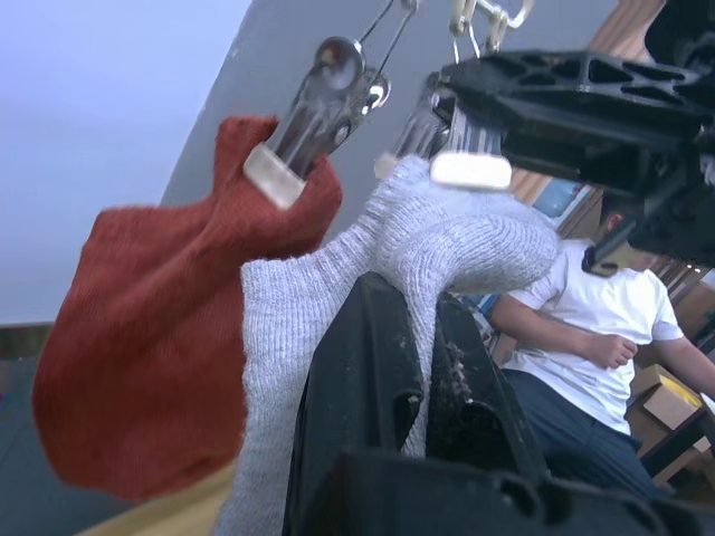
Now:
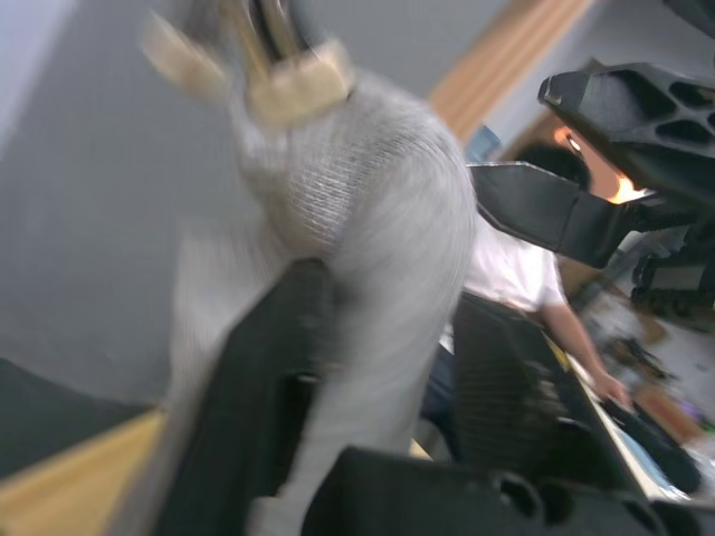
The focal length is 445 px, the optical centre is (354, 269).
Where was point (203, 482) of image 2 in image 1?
on the gripper
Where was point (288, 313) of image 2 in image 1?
on the gripper
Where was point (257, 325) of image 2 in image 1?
on the gripper
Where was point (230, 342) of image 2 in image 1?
on the gripper
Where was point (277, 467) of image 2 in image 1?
on the gripper
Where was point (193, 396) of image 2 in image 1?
on the gripper
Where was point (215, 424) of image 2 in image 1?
on the gripper
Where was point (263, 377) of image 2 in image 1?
on the gripper
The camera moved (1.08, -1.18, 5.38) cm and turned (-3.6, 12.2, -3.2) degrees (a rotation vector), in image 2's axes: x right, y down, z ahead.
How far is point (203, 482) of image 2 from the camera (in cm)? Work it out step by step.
In image 1: it moves with the camera, so can't triangulate
Depth: about 5.3 cm
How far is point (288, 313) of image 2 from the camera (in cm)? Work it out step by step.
In image 1: it moves with the camera, so can't triangulate
Depth: about 7.5 cm
